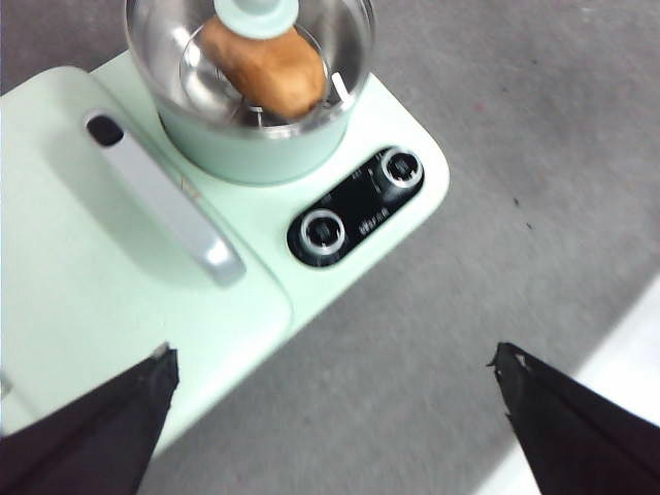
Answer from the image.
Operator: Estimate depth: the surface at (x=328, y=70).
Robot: 13.2 in.
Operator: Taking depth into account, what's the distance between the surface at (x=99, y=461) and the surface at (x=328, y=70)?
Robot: 11.8 in.
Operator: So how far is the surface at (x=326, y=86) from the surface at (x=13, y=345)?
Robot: 10.3 in.
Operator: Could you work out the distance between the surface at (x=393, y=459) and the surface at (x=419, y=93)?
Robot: 13.6 in.
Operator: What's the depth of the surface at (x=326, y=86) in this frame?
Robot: 12.9 in.
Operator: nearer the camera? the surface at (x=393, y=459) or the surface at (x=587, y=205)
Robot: The surface at (x=393, y=459).
